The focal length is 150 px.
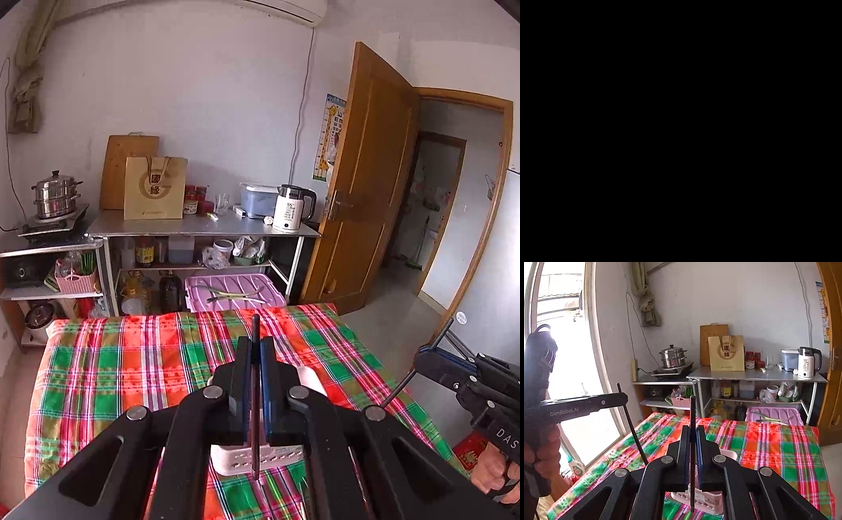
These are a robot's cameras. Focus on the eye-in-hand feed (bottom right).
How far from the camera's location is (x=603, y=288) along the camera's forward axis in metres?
1.04

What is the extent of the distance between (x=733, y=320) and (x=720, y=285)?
42.1 cm

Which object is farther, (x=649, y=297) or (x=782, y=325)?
(x=649, y=297)

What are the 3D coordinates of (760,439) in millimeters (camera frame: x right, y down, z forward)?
(277, 176, 461)

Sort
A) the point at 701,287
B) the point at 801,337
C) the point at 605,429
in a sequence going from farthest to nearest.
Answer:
the point at 605,429
the point at 701,287
the point at 801,337

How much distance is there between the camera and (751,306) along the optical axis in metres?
1.18

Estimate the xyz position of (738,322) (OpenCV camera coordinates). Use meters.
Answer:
(0.551, -0.696, 1.313)

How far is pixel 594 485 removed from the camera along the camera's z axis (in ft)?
1.16

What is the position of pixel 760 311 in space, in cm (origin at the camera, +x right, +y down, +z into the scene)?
(75.7, -79.9, 116.0)

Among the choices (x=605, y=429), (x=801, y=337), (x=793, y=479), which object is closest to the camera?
(x=793, y=479)

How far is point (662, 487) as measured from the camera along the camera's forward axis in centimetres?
6.3

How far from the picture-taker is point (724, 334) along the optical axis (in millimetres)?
1382

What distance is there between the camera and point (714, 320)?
1.41 m

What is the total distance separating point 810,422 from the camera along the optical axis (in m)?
0.94

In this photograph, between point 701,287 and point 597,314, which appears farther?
point 701,287

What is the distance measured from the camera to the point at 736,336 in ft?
3.73

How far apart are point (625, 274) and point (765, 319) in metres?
1.57

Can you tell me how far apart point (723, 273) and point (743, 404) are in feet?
4.80

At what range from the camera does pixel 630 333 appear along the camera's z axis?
1434 mm

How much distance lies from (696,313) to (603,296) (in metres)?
1.00

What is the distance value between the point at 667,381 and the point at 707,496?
117.5 cm

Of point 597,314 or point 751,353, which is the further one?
point 751,353

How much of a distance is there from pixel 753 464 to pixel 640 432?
478 mm
